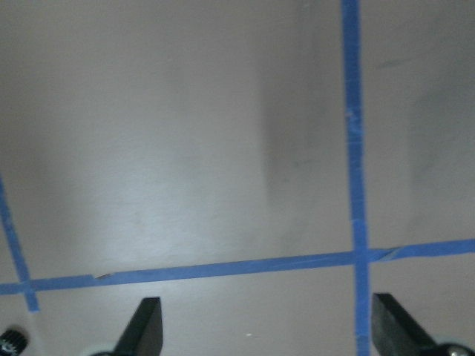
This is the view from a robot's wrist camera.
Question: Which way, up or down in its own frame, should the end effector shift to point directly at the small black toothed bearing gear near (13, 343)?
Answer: Move the gripper down.

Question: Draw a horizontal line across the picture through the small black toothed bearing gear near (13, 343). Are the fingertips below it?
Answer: No.

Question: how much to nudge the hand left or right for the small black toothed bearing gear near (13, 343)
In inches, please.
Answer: Close to 7.5 inches left.

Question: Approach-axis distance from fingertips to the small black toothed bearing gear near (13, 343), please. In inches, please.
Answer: 4.0 inches.

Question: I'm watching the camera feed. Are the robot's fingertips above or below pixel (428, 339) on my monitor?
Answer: The robot's fingertips appear above pixel (428, 339) in the photo.

